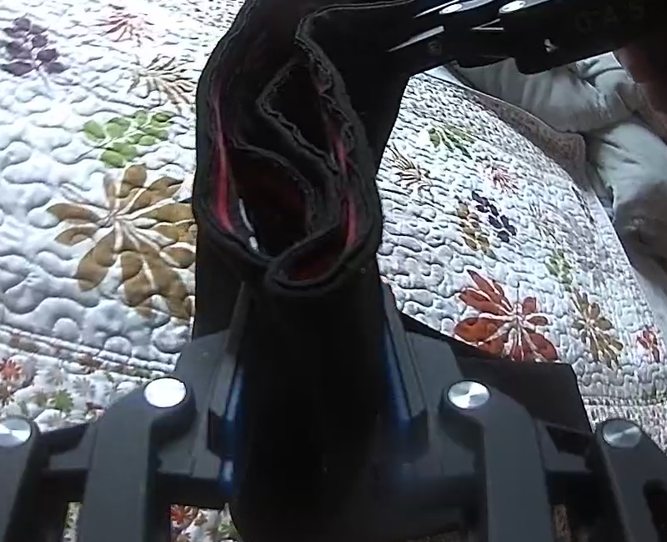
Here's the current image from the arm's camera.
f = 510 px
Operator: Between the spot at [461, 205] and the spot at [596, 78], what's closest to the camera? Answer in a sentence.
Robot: The spot at [461, 205] is the nearer one.
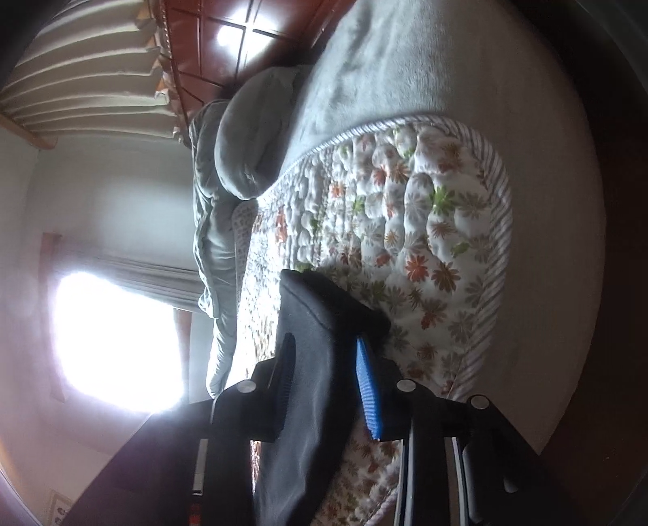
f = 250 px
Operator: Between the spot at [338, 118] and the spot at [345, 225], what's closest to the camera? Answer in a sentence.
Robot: The spot at [345, 225] is the nearer one.
